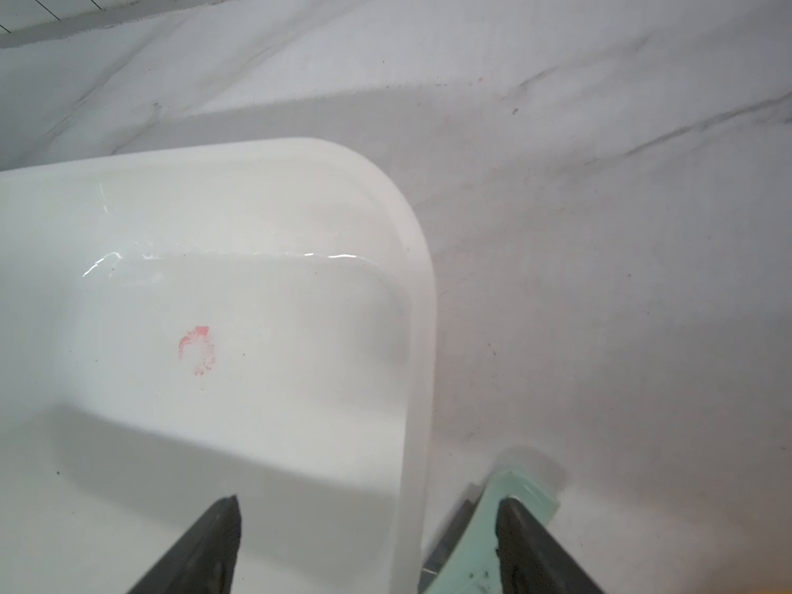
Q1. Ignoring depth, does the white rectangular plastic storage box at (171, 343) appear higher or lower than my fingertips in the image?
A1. The white rectangular plastic storage box at (171, 343) is higher in the image.

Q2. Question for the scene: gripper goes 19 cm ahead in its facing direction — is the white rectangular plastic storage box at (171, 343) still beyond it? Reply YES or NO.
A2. NO.

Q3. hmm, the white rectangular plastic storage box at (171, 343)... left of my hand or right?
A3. The white rectangular plastic storage box at (171, 343)? left.

